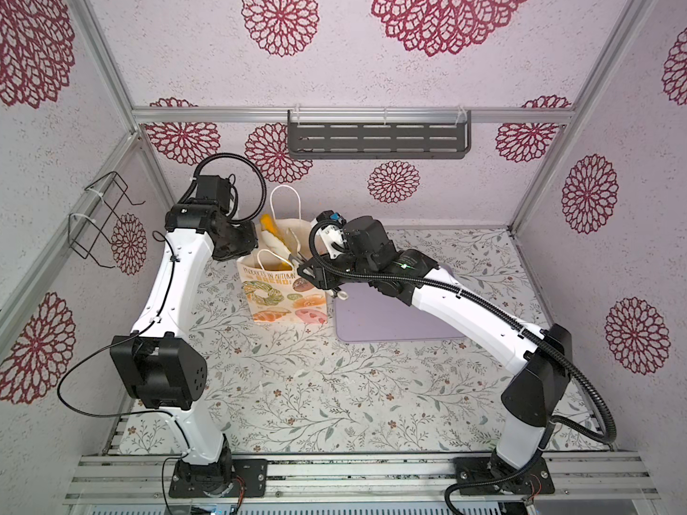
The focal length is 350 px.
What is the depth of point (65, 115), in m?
0.731
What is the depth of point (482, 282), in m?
1.095
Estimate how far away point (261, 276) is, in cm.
81.0
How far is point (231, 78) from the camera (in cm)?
88.6
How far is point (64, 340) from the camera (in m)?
0.743
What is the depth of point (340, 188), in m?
1.161
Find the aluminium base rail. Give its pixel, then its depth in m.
(293, 478), 0.766 m
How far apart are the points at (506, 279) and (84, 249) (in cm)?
112.5
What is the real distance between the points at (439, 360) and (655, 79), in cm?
77.9
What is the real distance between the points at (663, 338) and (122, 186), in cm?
126.2
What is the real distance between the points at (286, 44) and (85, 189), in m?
0.569
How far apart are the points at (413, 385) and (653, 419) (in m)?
0.500
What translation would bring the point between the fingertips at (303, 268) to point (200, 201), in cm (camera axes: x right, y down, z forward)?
-17.5, -12.5, -12.2
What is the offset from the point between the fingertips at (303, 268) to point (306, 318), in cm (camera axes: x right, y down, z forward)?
-1.3, 14.6, 23.6
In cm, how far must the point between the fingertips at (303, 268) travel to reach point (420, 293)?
29.9
